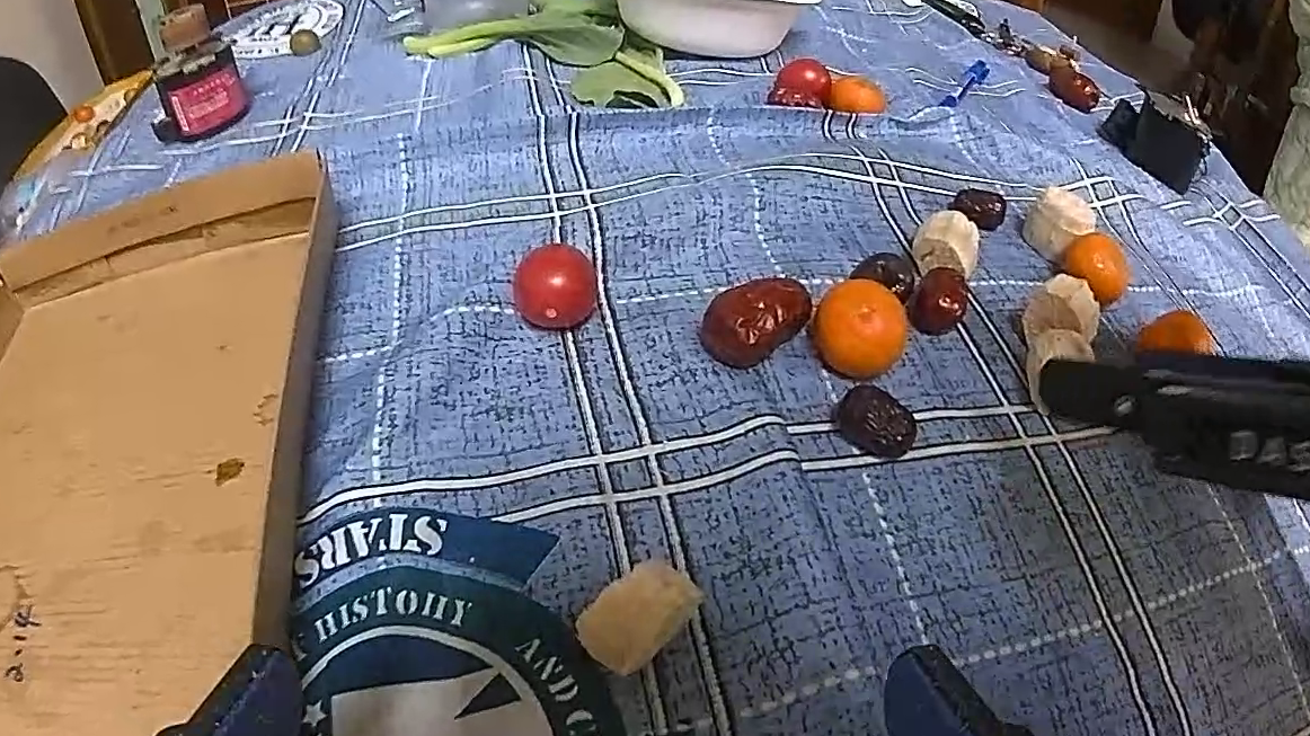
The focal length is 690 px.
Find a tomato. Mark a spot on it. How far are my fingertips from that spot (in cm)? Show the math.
Where the fingertips would meet: pixel (594, 626), depth ≈ 13.1 cm
Tomato: pixel (551, 285), depth ≈ 23.1 cm
Forward = object depth − fingertip depth = 23.1 − 13.1 = 10.0 cm
Right of the fingertips ≈ -1.5 cm
Down from the fingertips ≈ -8.9 cm
Straight-line distance = √(forward² + right² + down²) = √(10.0² + (-1.5)² + (-8.9)²) = 13.5 cm
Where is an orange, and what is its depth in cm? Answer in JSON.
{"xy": [858, 320], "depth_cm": 21.6}
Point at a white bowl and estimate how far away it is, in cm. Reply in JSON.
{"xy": [683, 0], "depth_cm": 34.7}
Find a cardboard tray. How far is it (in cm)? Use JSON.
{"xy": [76, 534], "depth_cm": 19.3}
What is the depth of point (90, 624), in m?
0.17
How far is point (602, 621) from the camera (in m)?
0.16
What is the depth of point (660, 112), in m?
0.32
